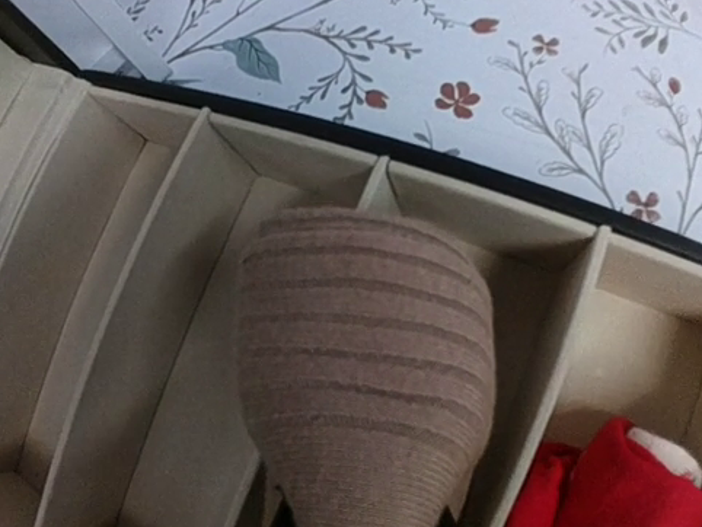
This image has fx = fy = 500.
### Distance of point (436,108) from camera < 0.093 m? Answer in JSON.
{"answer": false}

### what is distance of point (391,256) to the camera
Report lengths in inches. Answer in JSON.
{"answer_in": 3.3}

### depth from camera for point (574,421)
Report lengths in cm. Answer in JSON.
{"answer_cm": 13.8}

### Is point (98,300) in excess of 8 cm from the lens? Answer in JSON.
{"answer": true}

